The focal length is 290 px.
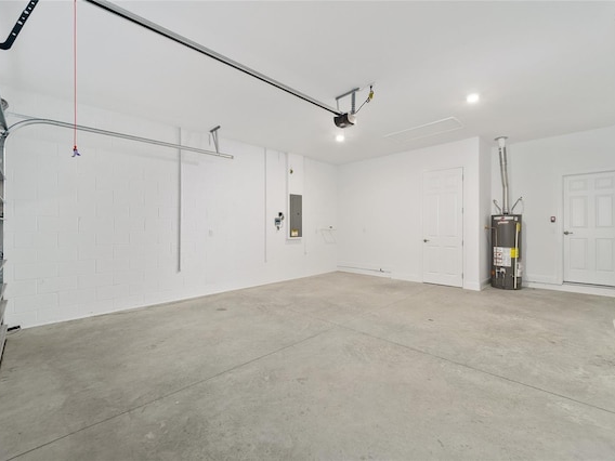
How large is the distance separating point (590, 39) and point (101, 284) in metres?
6.24

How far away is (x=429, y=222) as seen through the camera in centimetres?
602

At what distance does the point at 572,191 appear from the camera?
5.01 meters

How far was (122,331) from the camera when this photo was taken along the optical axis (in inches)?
136

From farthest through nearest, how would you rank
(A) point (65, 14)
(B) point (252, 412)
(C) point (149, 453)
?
(A) point (65, 14) > (B) point (252, 412) > (C) point (149, 453)

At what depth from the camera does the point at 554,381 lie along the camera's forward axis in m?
2.13

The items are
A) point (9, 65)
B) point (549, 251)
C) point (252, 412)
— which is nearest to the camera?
point (252, 412)

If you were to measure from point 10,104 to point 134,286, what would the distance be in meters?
2.69

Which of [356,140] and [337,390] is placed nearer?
[337,390]

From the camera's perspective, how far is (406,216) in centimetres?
644

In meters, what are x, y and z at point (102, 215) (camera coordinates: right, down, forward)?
(-2.89, -0.21, 4.18)

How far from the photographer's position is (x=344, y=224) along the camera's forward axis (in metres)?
7.73

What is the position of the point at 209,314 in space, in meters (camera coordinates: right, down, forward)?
(-1.37, 1.18, 4.09)

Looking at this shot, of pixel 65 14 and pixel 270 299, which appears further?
pixel 270 299

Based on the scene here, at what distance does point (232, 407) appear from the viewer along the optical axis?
1.96 meters

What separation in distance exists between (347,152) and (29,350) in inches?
231

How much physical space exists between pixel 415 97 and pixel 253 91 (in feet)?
6.80

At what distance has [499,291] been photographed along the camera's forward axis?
5097 mm

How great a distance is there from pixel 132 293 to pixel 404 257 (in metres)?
5.27

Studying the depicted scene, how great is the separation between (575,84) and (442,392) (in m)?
3.85

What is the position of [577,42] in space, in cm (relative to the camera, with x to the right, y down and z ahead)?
(250, -173, 253)

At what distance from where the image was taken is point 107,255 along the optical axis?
4.22 meters

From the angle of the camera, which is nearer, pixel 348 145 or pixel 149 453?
pixel 149 453
